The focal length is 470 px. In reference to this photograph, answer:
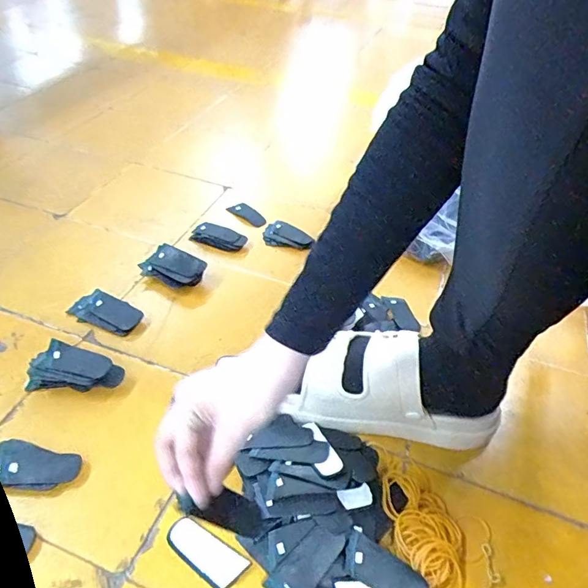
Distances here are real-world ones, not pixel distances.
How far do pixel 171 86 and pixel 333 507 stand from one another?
113.4 centimetres

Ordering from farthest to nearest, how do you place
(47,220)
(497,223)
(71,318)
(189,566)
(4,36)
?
(4,36) → (47,220) → (71,318) → (189,566) → (497,223)

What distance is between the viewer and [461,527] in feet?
1.431

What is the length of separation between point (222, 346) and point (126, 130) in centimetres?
69.2

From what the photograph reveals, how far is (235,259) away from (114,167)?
394mm

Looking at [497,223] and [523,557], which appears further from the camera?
[523,557]

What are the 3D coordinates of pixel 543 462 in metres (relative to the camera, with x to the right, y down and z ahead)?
(0.263, 0.177, 0.493)

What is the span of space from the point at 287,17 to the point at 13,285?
167.2 centimetres

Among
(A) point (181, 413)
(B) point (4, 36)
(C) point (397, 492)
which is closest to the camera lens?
(A) point (181, 413)

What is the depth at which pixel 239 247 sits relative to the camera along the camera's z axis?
2.314 ft

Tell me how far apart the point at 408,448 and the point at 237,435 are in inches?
9.11

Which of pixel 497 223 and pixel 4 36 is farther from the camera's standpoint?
pixel 4 36

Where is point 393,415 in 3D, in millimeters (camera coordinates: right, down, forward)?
(101, 123, 474)

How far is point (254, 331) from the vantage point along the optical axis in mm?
595

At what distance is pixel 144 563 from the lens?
394 millimetres

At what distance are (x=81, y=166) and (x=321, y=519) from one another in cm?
77.7

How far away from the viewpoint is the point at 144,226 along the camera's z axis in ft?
2.423

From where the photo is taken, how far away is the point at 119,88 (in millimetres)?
1163

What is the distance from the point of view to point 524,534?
1.443 feet

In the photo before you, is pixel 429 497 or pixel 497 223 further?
pixel 429 497

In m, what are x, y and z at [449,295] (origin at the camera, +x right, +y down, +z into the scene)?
(0.129, 0.001, 0.387)

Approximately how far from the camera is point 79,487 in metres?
0.437

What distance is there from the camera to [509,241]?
313mm
